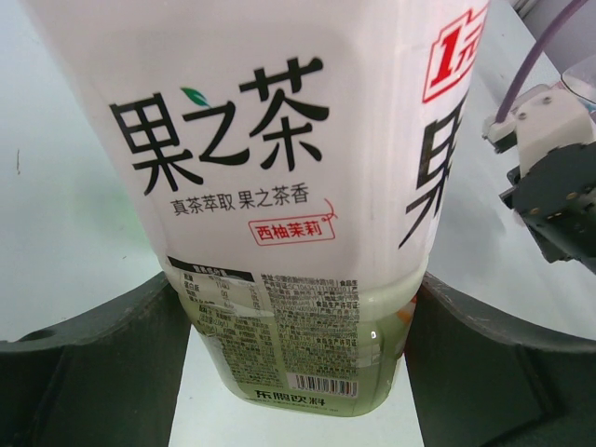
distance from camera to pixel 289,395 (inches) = 5
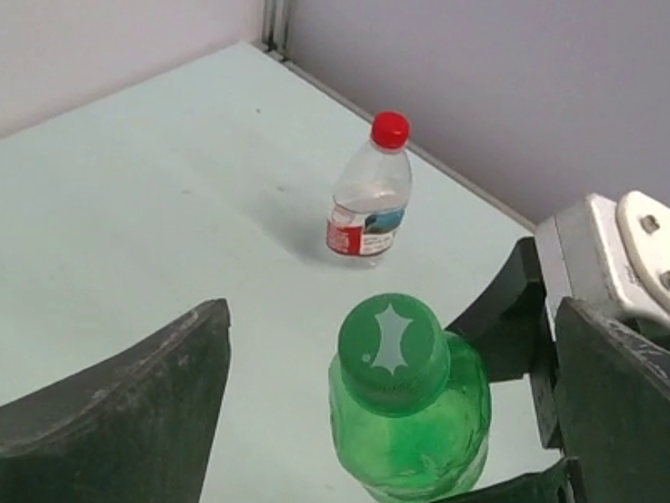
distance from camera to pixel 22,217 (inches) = 25
